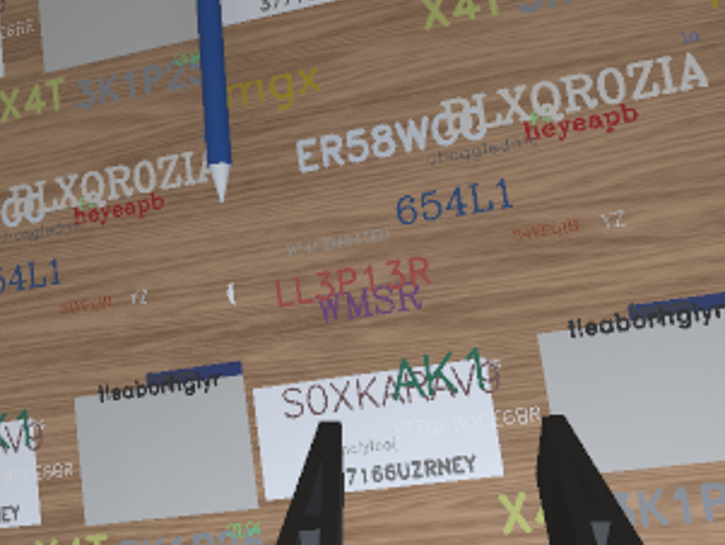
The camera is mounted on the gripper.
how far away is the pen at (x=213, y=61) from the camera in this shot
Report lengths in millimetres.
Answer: About 358 mm.
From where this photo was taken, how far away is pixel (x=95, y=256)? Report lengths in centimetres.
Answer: Roughly 38.0 cm from the viewpoint.
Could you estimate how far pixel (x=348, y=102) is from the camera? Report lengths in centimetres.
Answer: Pixel (x=348, y=102) sits about 35.3 cm away.
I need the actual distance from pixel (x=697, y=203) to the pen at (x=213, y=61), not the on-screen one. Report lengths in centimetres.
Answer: Somewhere around 20.4 cm.
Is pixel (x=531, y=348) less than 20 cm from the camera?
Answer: no
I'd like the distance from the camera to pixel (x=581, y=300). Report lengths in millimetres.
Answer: About 328 mm from the camera.
